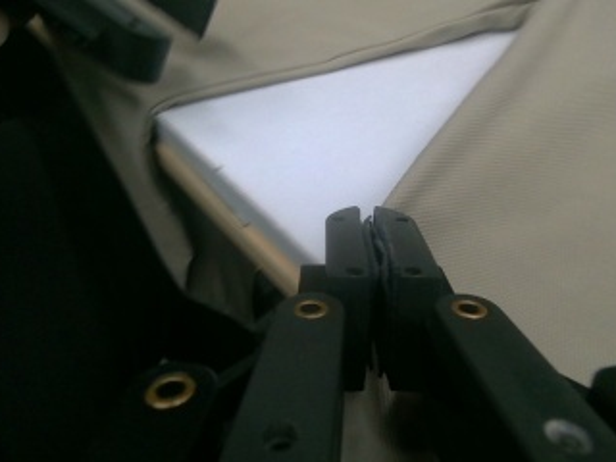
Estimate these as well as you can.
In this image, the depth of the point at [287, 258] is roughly 13 centimetres.
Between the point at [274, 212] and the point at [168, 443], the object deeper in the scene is the point at [274, 212].
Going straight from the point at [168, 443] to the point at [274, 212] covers 10 centimetres.
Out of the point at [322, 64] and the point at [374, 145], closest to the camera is the point at [374, 145].
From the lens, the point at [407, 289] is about 8 centimetres away.
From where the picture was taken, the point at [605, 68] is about 19 centimetres away.
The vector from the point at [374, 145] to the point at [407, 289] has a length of 10 centimetres.
